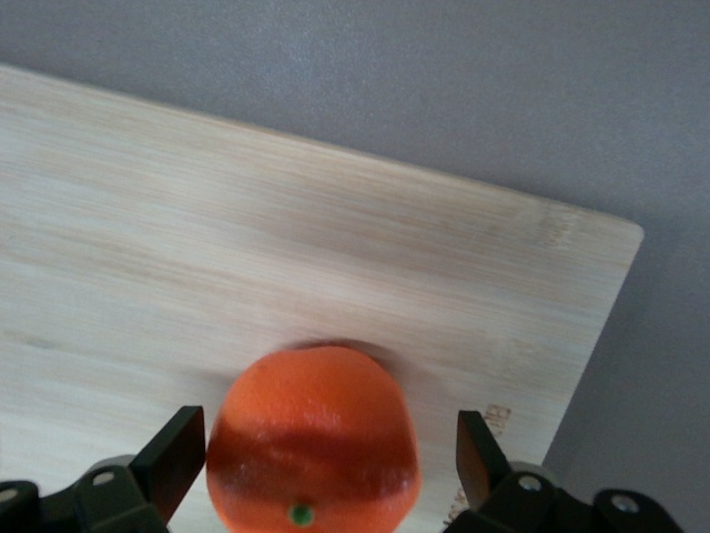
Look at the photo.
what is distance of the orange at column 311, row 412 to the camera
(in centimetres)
About 13.3 centimetres.
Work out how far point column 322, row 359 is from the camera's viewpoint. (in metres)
About 0.150 metres.
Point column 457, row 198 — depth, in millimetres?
About 157 millimetres.
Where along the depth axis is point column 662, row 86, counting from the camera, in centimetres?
About 15.4 centimetres.
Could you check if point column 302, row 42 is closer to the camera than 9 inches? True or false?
True.
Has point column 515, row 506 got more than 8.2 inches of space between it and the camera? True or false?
False.
